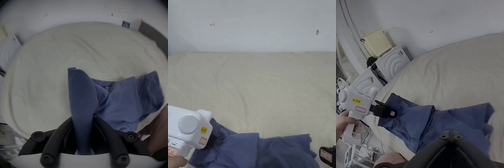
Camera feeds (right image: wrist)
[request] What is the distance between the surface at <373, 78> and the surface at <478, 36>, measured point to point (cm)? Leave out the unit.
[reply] 141.6
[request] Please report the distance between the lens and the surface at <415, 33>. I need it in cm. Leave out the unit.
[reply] 137.3
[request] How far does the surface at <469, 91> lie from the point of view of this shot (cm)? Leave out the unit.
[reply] 32.8
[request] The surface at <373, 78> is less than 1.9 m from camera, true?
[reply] yep
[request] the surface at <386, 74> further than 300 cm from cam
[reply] nope
